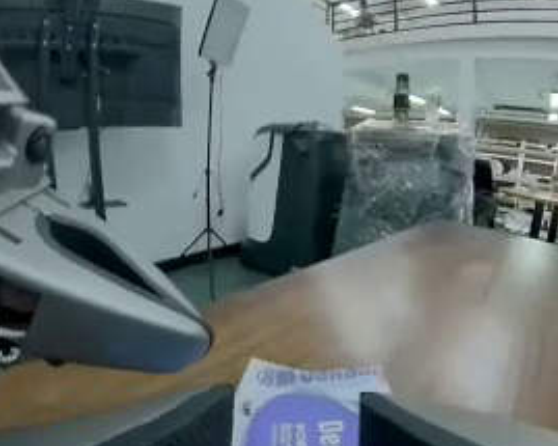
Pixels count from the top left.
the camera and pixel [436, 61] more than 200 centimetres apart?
yes
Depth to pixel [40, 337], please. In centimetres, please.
9.5 centimetres
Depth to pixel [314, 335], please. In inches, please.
10.9 inches
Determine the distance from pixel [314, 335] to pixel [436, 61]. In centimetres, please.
450.5 centimetres
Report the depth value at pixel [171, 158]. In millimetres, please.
1928 millimetres
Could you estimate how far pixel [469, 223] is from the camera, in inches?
55.1 inches
